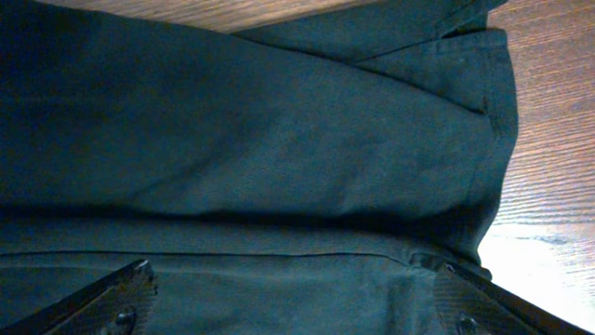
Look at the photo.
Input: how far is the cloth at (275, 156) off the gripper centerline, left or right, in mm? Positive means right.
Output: -14
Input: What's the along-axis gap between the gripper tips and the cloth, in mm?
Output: 119
